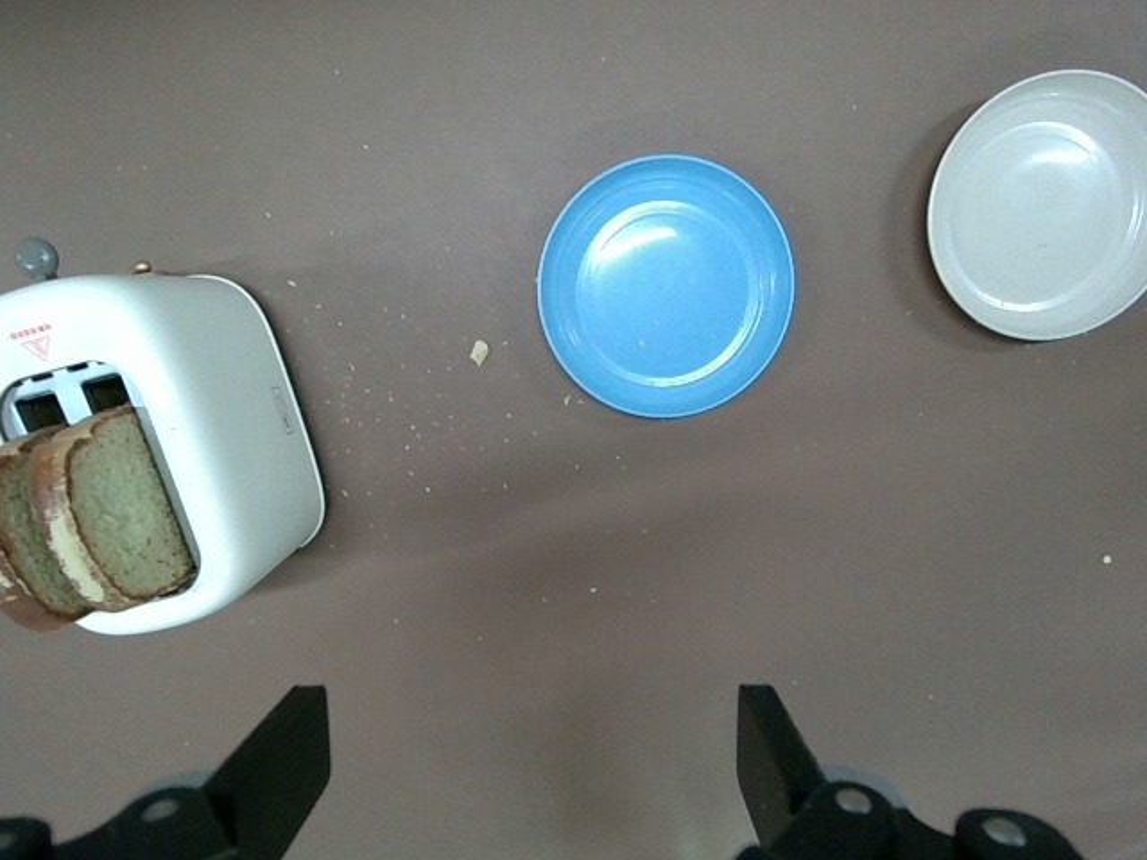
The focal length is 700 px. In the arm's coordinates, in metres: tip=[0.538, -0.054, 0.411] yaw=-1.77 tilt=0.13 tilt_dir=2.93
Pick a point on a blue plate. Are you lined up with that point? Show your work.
Blue plate: pixel (665, 287)
Where the gripper would land: (567, 401)
Gap right in the image ≈ 0.080 m
Gap up in the image ≈ 0.091 m
Image right, in the arm's axes = (cos(yaw), sin(yaw)) = (cos(-1.77), sin(-1.77)) = (-0.198, -0.980)
Image up, in the arm's axes = (-sin(yaw), cos(yaw)) = (0.980, -0.198)
Move = gap right × image right + gap up × image up = 0.080 × (-0.198, -0.980) + 0.091 × (0.980, -0.198) = (0.073, -0.096) m
Target = tip + move = (0.538, -0.054) + (0.073, -0.096) = (0.611, -0.150) m
Length of the move = √(0.073² + (-0.096)²) = 0.121 m
Lined up (within 0.02 m)? 0.121 ≥ 0.02, so no
